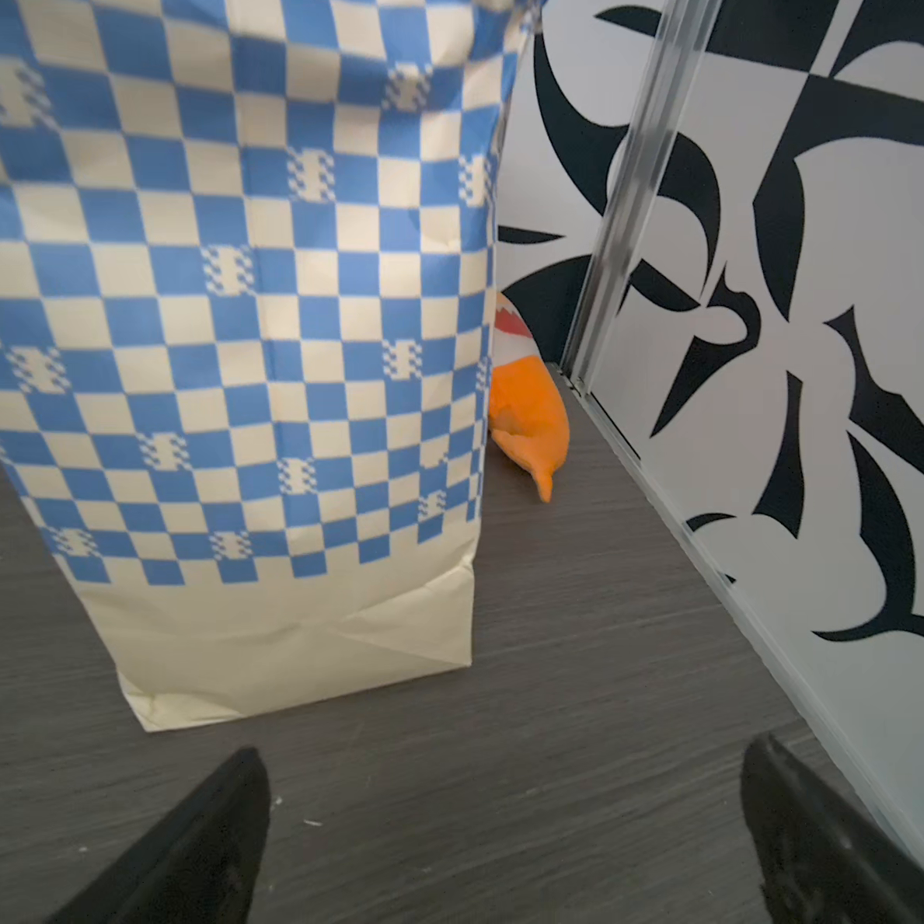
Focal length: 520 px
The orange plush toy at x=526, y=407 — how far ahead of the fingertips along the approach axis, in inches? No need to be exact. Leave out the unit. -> 13
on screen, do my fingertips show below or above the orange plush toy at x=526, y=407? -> below
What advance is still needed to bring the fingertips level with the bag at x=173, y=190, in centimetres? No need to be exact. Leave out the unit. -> 8
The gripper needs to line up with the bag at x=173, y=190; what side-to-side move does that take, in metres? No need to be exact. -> left: 0.08
